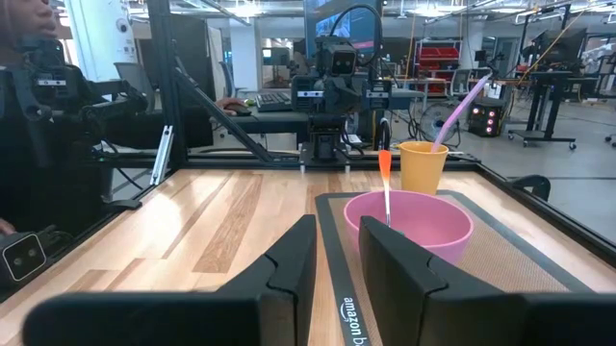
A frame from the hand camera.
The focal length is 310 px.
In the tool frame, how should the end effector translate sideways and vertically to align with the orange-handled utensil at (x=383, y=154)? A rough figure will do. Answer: The gripper should go 10 cm right and 8 cm down.
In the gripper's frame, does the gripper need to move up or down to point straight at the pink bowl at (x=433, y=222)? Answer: In the gripper's own frame, pointing straight at the pink bowl at (x=433, y=222) requires the gripper to move down.
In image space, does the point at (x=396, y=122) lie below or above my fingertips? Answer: The point at (x=396, y=122) appears above the fingertips in the picture.
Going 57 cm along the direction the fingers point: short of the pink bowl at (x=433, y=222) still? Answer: no
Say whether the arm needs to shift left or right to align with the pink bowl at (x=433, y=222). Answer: It's right for the pink bowl at (x=433, y=222).
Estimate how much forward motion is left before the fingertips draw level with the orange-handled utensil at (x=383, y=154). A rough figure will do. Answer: The orange-handled utensil at (x=383, y=154): 36 cm.
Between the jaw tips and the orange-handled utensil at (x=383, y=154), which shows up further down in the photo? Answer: The jaw tips are further down in the photo.
